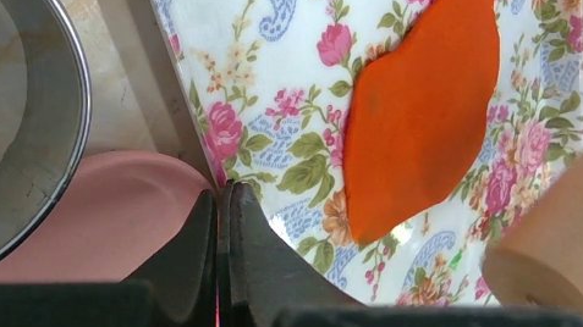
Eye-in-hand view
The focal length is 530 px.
1. After giving the photo a quarter turn to the right, is the gripper above or below the wooden roller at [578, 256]?
above
2. Scanning this image right to left, as in Arabic, would you reach the wooden roller before or after the centre?
before
